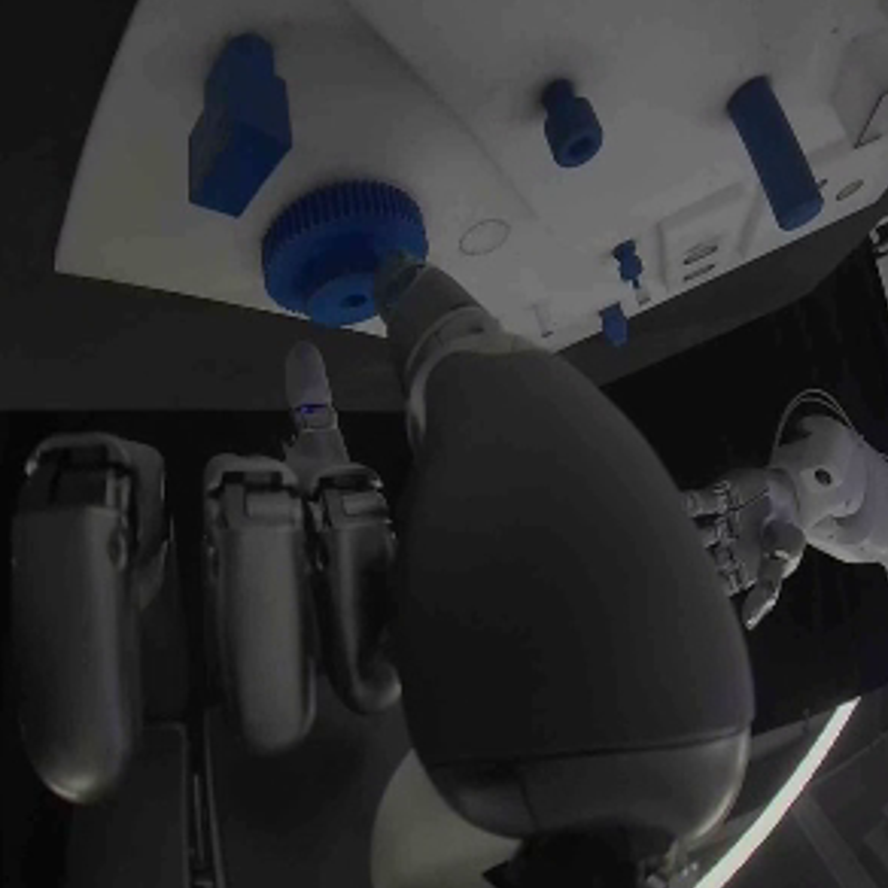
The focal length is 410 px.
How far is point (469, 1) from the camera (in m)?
0.061
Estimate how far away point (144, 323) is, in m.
0.158
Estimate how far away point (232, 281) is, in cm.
14.8
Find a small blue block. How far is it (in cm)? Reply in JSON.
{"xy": [241, 117], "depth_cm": 6.2}
